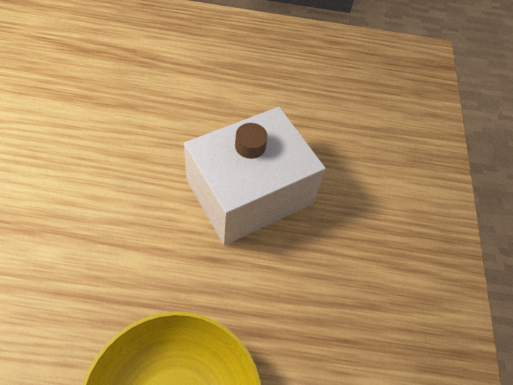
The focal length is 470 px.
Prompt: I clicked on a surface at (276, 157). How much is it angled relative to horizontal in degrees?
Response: 0

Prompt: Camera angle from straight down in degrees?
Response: 32

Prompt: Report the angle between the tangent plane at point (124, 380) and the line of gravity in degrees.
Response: 50

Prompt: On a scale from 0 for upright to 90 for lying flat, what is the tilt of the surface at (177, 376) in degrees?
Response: 90

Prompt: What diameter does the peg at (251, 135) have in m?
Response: 0.030

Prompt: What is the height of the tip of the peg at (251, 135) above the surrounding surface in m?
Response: 0.017

